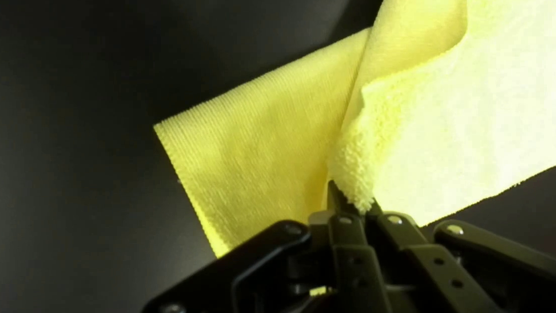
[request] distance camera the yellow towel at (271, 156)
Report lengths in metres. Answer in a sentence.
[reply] From where the picture was taken, the yellow towel at (271, 156) is about 0.197 m away.
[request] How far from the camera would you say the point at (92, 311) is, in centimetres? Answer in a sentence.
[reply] The point at (92, 311) appears at a camera distance of 21.3 cm.
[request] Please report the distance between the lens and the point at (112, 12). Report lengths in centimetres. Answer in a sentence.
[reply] The point at (112, 12) has a depth from the camera of 17.4 cm.
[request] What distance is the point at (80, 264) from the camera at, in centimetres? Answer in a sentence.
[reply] In camera coordinates, the point at (80, 264) has a depth of 20.3 cm.
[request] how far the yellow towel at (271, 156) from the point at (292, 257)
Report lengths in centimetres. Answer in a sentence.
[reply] The vector from the yellow towel at (271, 156) to the point at (292, 257) has a length of 8.5 cm.
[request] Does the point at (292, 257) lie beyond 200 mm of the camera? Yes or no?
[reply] no
